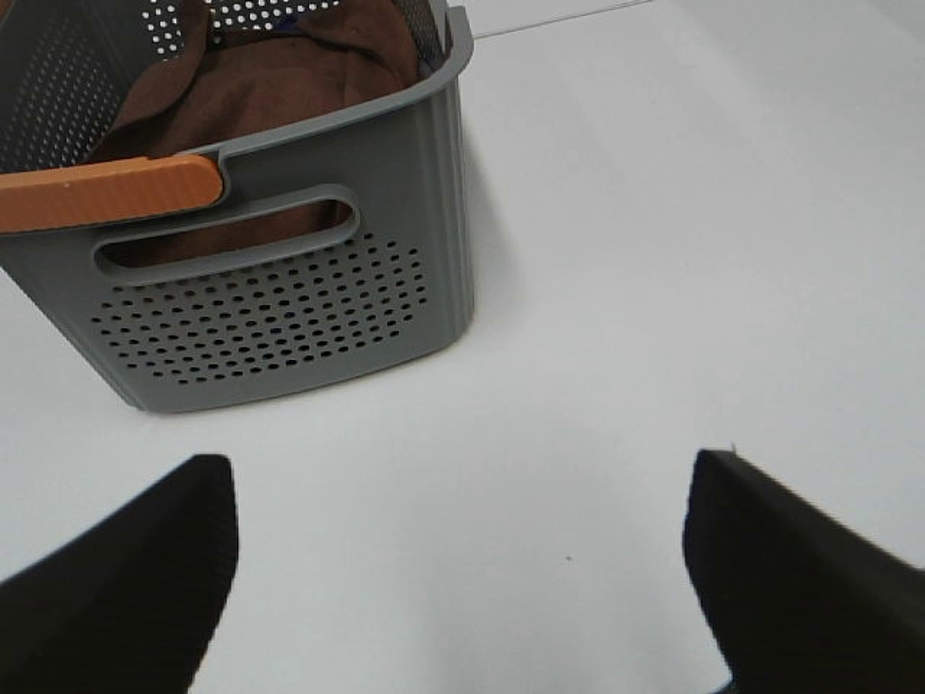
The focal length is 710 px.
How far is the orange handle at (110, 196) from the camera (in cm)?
28.9
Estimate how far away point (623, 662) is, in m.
0.329
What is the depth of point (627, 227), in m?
0.511
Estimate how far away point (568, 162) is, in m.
0.564
